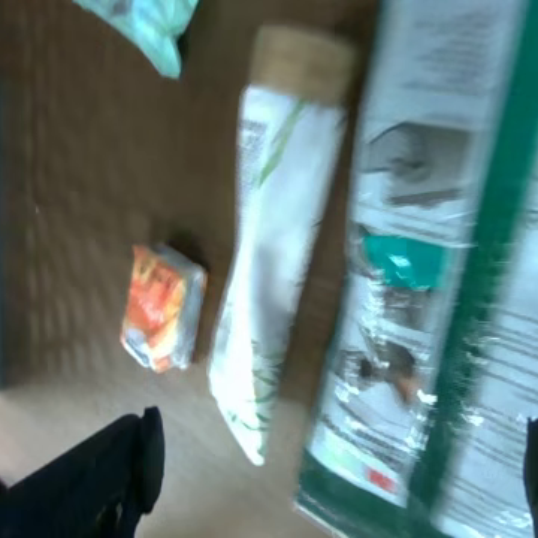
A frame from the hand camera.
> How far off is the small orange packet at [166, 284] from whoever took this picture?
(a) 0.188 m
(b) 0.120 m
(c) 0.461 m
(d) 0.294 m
d
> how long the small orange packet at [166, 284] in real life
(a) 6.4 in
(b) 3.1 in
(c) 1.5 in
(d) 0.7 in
b
